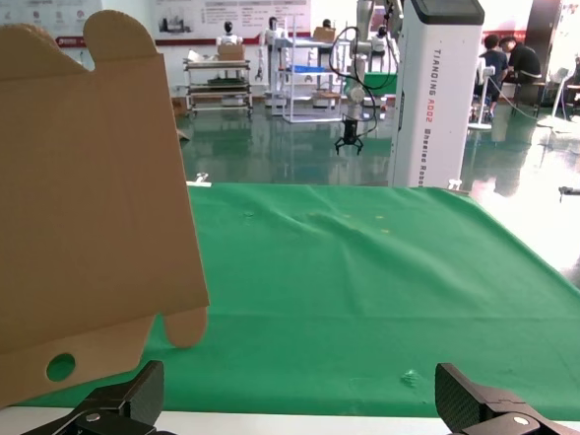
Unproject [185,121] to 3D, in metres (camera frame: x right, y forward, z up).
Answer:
(-0.984, 3.618, 0.900)

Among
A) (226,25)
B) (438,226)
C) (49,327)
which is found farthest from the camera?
(226,25)

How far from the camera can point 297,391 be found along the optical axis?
0.32 metres

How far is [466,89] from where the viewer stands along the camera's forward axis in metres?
1.39

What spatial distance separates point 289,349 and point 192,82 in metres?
3.71

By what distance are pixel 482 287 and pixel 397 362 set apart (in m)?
0.19

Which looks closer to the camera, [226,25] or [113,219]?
[113,219]

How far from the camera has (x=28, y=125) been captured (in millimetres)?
265

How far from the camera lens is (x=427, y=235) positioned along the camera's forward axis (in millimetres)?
588

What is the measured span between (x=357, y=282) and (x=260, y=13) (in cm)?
394.5

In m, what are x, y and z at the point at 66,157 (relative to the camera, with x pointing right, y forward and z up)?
(-0.165, 0.281, 0.044)

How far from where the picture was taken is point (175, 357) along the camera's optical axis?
349 millimetres

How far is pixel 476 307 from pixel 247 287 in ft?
0.85

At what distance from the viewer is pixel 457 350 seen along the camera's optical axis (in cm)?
36.6

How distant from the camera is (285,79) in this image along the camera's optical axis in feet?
12.18

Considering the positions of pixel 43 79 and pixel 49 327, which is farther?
pixel 49 327

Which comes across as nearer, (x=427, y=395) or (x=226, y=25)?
(x=427, y=395)

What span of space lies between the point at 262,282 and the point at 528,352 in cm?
28.4

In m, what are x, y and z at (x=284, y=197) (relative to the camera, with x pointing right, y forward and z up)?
(-0.011, 0.703, 0.036)

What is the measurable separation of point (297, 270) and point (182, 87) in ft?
12.81

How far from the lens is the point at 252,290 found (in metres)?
0.45

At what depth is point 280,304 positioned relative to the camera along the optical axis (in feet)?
1.41

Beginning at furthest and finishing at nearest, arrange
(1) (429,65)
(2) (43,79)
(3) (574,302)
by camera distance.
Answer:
(1) (429,65)
(3) (574,302)
(2) (43,79)
